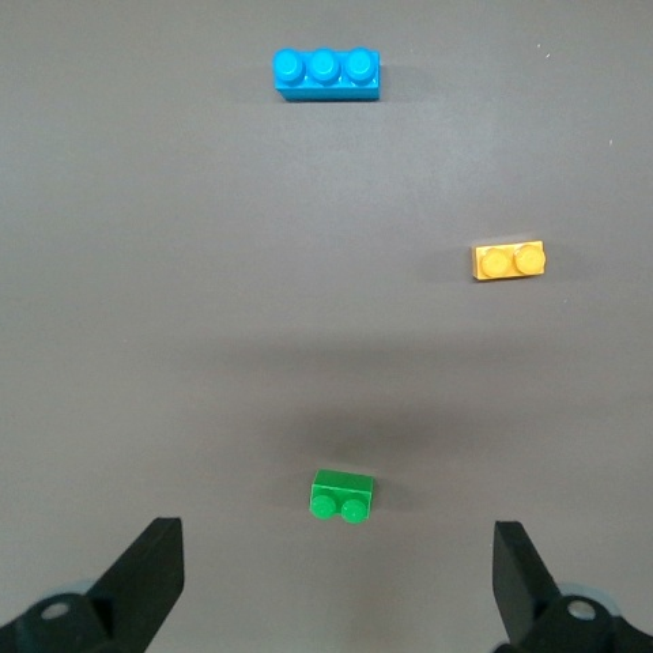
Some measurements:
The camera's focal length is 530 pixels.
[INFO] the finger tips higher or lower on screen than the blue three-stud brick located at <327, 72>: lower
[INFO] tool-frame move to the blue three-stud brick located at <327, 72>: 0.031 meters left, then 0.261 meters up, then 0.314 meters forward
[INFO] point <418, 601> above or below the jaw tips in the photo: below
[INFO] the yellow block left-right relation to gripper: right
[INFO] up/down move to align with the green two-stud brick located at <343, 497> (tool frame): 0.144 meters down
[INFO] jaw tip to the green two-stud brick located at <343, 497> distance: 0.403 meters
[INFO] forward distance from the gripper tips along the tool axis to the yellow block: 0.330 meters
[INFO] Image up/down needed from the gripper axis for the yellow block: up
